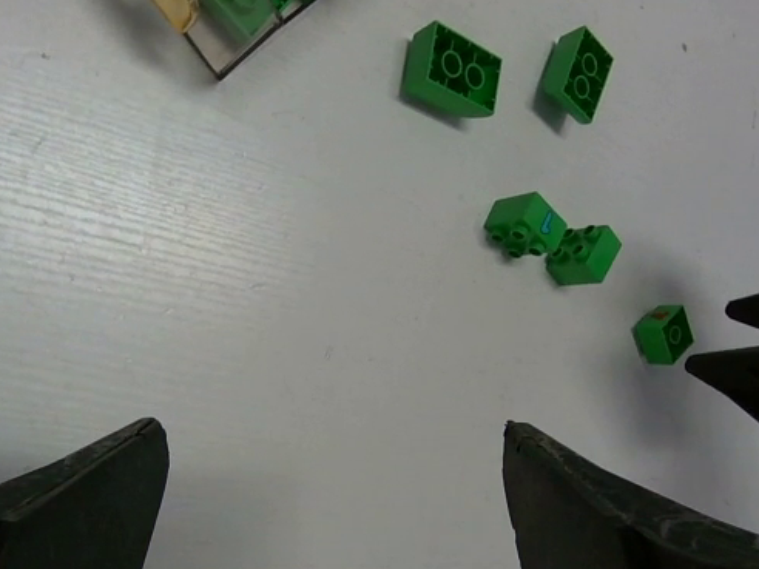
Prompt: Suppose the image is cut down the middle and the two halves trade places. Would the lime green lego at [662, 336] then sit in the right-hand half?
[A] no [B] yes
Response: [A] no

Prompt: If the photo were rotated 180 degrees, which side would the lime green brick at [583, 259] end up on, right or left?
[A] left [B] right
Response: [A] left

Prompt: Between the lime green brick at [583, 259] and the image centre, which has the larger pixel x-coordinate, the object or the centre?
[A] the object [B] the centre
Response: [A] the object

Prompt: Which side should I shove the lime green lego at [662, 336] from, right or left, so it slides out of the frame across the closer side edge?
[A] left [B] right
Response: [A] left

